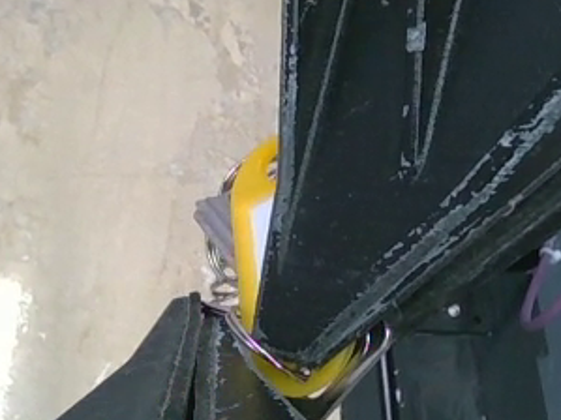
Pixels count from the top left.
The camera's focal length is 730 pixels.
In this image, the depth of the surface at x=398, y=254 is roughly 0.103 m.
The photo places the surface at x=124, y=389 at a depth of 0.096 m.
The scene depth at the surface at x=92, y=259 is 0.506 m.
Looking at the surface at x=126, y=57 and the surface at x=336, y=310, what sits nearer the lens is the surface at x=336, y=310.
From the lens, the surface at x=145, y=227 is about 0.528 m away.
From the lens, the surface at x=72, y=224 is about 0.515 m away.
The real-world distance between the surface at x=124, y=389 and the surface at x=92, y=259 is approximately 0.426 m.
Taking depth into account, the surface at x=72, y=224 and the surface at x=398, y=254 are 0.444 m apart.
